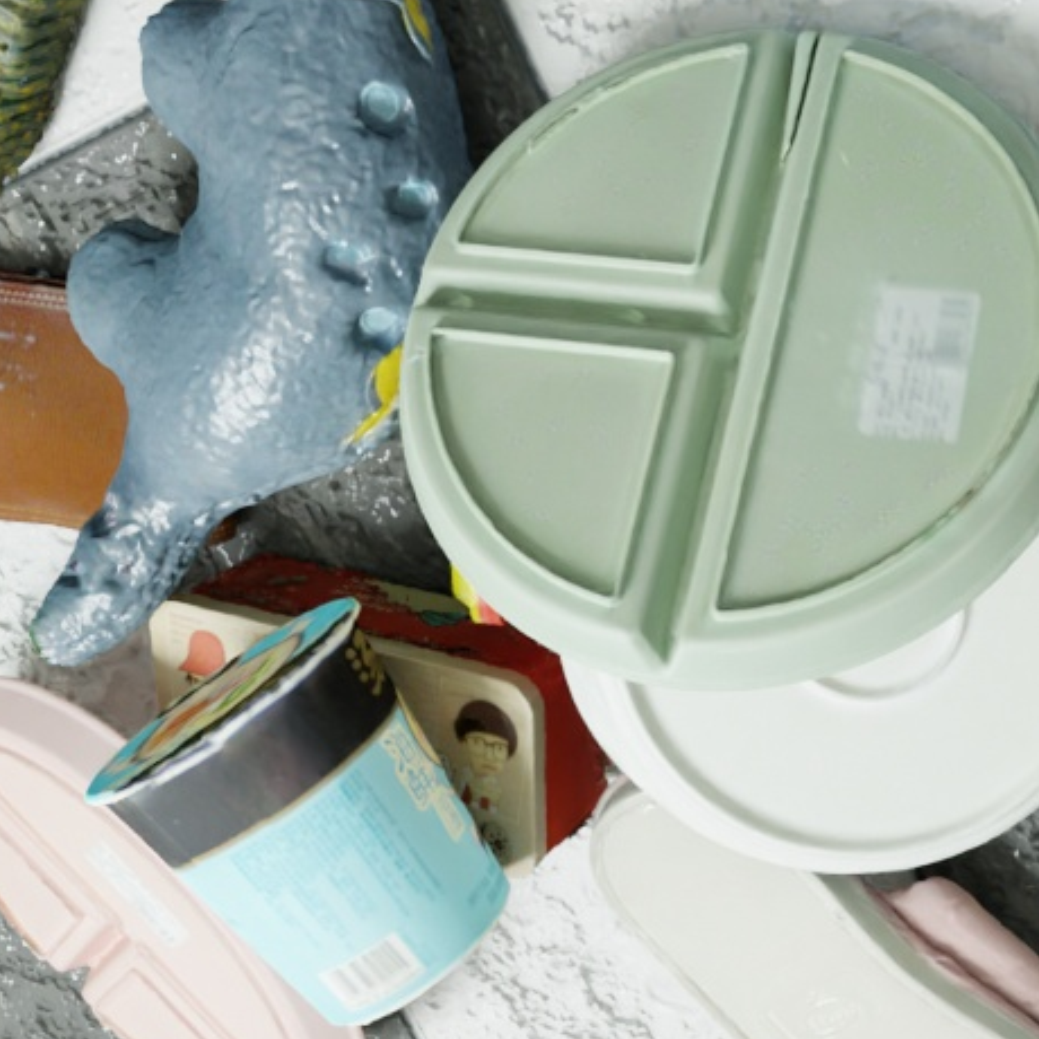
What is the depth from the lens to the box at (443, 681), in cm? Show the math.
Edge pixels: (160, 606), (594, 808)
Real span across the line of sight ≈ 18.5 cm
Apparent span = √((594 - 160)² + (808 - 606)²) = 479 px
Focal length ≈ 2070 px
Depth = focal length × real span / apparent span = 2070 × 18.5 / 479 = 79.9 cm
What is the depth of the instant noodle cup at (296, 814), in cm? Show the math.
Edge pixels: (198, 684), (447, 976)
Real span across the line of sight ≈ 13.4 cm
Apparent span = √((447 - 198)² + (976 - 684)²) = 384 px
Depth = focal length × real span / apparent span = 2070 × 13.4 / 384 = 72.2 cm
